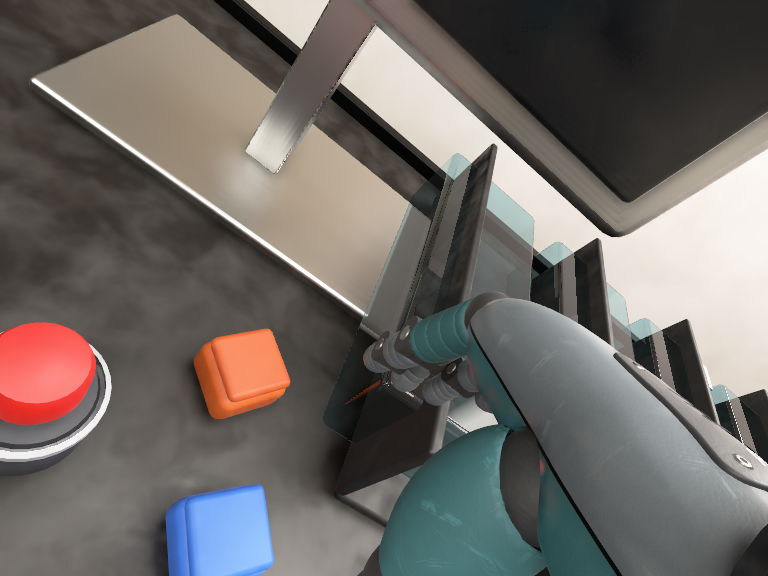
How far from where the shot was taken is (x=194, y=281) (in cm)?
40.6

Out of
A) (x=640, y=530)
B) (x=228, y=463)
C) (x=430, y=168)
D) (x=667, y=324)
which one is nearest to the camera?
(x=640, y=530)

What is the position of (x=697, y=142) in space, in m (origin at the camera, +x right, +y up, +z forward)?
(0.239, 0.111, 0.364)

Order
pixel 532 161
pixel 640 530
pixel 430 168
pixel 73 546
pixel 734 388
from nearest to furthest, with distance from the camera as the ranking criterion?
pixel 640 530, pixel 73 546, pixel 532 161, pixel 430 168, pixel 734 388

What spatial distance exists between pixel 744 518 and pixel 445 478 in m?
0.049

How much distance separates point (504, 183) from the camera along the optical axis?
2.011 meters

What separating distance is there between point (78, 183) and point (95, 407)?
0.210 metres

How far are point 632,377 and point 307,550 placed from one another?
0.325 m

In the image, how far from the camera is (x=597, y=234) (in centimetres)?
205.7

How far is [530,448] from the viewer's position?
0.302ft

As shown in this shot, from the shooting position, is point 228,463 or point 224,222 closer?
point 228,463

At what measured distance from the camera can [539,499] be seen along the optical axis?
8.5 centimetres

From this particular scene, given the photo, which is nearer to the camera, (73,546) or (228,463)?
(73,546)

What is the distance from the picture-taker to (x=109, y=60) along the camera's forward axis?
1.486 feet

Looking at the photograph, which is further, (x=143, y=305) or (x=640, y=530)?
(x=143, y=305)

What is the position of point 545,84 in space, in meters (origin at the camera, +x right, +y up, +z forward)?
(0.123, 0.155, 0.364)

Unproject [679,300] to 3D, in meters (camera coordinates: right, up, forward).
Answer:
(1.346, -0.057, 2.170)

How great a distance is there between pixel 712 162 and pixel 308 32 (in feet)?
5.766

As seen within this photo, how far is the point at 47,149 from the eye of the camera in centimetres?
38.7

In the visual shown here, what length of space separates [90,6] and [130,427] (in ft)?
1.454

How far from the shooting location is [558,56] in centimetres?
34.9

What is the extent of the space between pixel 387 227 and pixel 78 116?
0.325 metres

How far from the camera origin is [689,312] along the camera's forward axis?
2.199m
